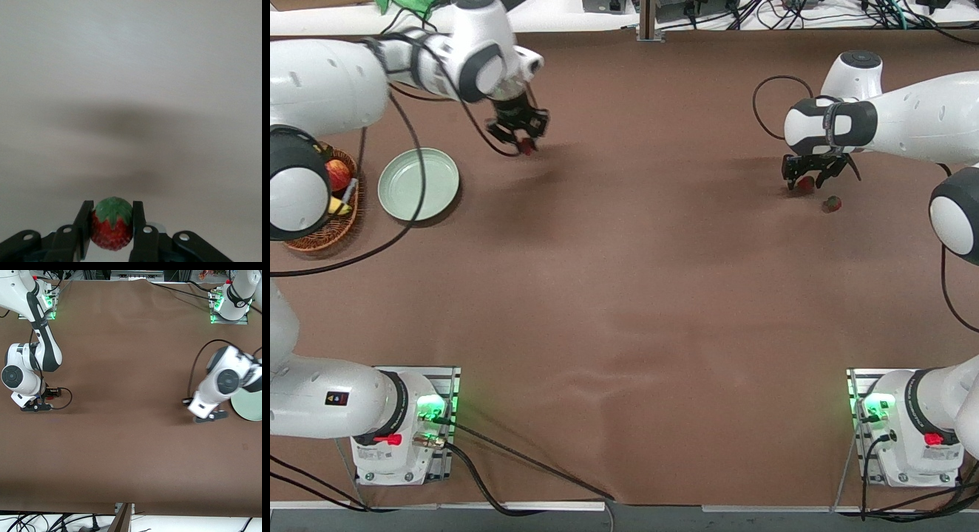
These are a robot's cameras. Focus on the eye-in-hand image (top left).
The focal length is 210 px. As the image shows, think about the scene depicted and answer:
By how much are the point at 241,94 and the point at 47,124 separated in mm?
211

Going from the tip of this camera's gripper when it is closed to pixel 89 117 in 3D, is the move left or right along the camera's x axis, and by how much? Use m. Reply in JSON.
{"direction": "left", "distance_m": 0.030}

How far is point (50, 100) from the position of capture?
22.5 cm

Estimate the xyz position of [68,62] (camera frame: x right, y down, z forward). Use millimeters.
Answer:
(-64, -70, 216)

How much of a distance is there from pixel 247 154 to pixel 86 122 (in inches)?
7.29

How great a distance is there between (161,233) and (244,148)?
167 mm

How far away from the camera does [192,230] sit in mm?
267

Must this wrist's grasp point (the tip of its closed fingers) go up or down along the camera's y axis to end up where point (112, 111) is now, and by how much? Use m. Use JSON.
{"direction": "up", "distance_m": 0.086}

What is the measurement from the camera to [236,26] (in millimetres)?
210

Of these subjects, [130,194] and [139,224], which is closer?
[139,224]

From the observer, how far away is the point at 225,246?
274 mm

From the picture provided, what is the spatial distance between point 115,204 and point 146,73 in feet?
0.45

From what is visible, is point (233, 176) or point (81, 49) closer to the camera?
point (81, 49)

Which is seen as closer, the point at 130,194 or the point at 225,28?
the point at 225,28

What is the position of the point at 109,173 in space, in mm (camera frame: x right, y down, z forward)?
(-25, 50, 247)

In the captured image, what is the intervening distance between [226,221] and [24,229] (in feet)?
0.84

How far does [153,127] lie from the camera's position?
9.21 inches

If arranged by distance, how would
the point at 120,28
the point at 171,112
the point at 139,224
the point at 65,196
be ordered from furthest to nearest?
the point at 65,196, the point at 171,112, the point at 120,28, the point at 139,224

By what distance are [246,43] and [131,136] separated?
0.15 meters

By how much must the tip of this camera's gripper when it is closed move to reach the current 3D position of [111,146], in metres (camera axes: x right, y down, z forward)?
(-0.008, -0.047, 0.075)

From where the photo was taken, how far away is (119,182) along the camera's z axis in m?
0.25

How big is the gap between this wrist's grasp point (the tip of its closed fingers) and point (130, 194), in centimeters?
9.2

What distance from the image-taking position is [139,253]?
89mm

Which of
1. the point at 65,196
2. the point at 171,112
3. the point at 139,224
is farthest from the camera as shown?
the point at 65,196

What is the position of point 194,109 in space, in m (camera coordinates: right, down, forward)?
(0.068, -0.023, 0.230)

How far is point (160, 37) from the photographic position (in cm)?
21.1

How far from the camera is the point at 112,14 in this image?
0.21 meters
